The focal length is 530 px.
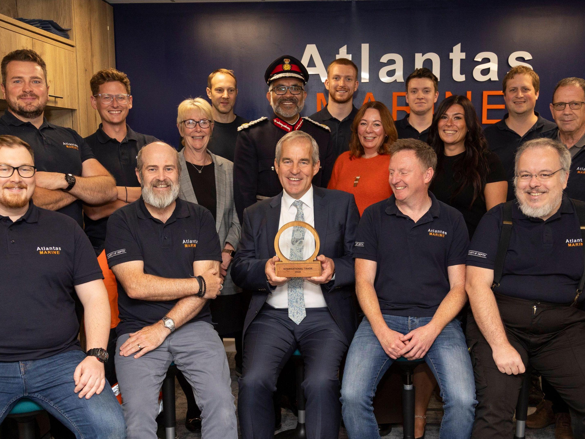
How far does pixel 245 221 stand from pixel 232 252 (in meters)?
0.42

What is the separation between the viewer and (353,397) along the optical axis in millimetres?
2452

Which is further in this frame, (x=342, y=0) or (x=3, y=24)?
(x=342, y=0)

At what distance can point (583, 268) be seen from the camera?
8.38ft

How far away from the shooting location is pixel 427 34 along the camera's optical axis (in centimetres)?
470

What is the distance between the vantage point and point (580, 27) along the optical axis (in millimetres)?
4576

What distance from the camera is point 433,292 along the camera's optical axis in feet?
8.80

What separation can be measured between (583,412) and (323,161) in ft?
6.82

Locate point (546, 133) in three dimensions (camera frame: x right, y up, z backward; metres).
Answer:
(1.70, 0.58, -3.53)

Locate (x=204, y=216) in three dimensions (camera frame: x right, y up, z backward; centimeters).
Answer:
(-47, 2, -283)

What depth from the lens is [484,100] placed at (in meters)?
4.71

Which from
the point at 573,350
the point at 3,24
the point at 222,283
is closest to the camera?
the point at 573,350

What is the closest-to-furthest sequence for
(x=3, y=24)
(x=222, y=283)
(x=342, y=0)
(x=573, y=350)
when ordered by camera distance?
(x=573, y=350)
(x=222, y=283)
(x=3, y=24)
(x=342, y=0)

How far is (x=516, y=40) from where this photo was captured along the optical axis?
464cm

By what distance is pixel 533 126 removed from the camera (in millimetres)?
3808

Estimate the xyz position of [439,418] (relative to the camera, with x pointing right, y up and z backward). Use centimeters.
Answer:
(95, -128, -339)

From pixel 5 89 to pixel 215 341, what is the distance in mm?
1875

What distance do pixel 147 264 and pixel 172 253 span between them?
0.13 m

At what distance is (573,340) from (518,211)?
2.19ft

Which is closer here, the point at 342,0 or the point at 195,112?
the point at 195,112

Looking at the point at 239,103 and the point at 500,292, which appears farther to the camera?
the point at 239,103

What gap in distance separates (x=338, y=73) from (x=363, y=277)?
1.80 metres

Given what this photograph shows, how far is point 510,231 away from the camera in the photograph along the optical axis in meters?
2.60
